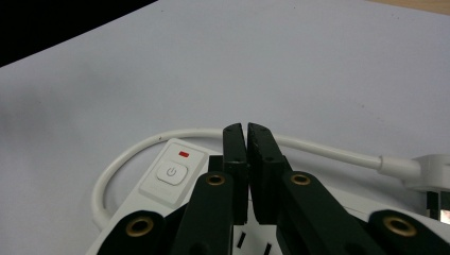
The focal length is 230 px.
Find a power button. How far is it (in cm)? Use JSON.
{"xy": [172, 172], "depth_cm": 13.4}
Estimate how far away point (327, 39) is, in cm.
24.8
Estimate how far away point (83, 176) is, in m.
0.177
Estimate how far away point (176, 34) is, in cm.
30.9
